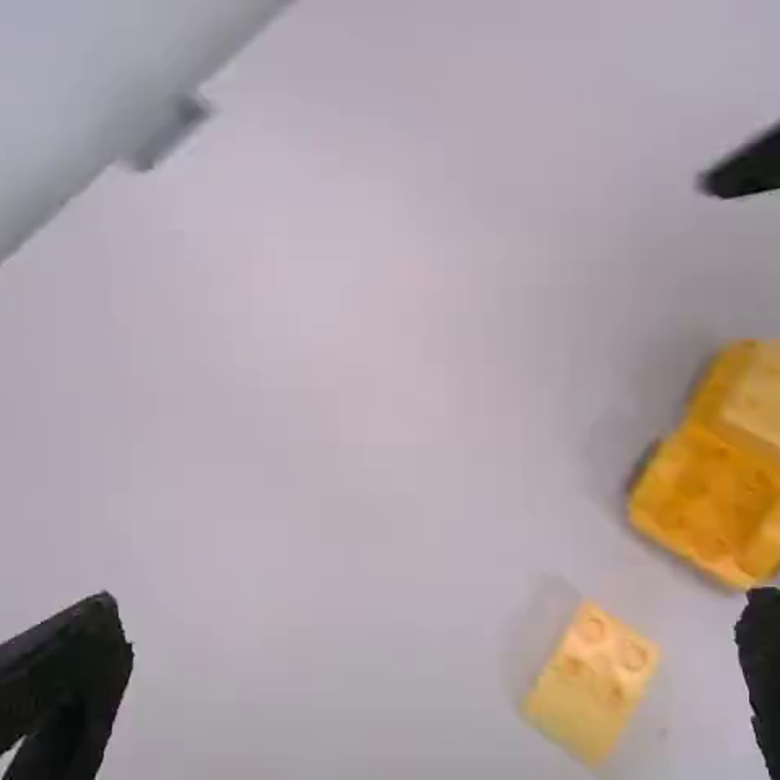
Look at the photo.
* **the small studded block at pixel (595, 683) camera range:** 21.9cm.
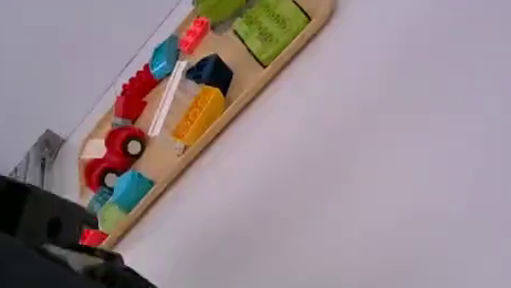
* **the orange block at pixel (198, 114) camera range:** 42.6cm.
